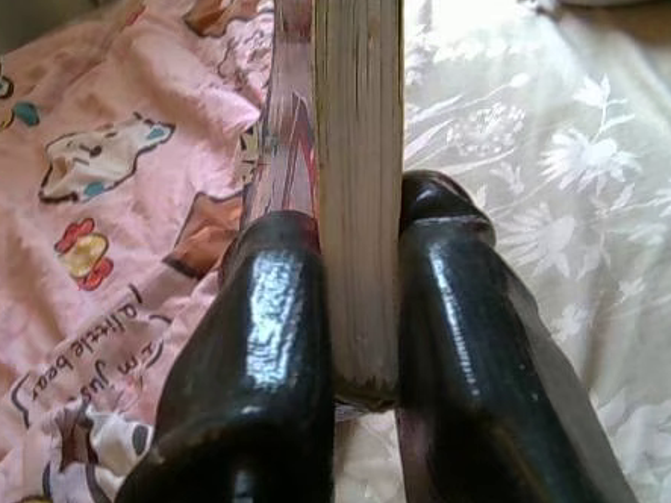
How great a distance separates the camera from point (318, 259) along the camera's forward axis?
73 millimetres

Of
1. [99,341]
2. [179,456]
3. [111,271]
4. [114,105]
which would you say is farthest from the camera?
[114,105]

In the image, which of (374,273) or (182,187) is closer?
(374,273)

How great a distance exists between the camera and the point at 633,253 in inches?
19.47

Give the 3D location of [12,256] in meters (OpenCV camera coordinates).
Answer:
(-0.385, 0.007, 0.722)

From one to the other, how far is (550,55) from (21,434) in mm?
678

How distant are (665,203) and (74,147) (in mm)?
750

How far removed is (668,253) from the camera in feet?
1.587

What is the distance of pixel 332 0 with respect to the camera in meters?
0.076

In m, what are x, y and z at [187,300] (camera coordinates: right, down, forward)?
(-0.135, 0.045, 0.546)

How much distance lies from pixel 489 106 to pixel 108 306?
0.458m

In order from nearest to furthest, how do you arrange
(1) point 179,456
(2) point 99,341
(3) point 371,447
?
(1) point 179,456, (3) point 371,447, (2) point 99,341

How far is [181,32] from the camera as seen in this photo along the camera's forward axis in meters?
0.969

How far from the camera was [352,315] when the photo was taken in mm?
74

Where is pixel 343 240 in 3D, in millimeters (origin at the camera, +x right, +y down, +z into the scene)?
(1, -1, 74)

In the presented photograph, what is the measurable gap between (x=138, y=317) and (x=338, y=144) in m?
0.501

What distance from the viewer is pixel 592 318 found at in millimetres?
462

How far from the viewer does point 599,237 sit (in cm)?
51.6

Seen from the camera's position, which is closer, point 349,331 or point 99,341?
point 349,331

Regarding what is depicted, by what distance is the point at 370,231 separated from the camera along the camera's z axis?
75 mm

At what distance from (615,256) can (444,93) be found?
0.324 m

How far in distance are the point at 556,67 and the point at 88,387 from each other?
1.960ft

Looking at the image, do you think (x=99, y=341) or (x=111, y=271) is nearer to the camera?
(x=99, y=341)
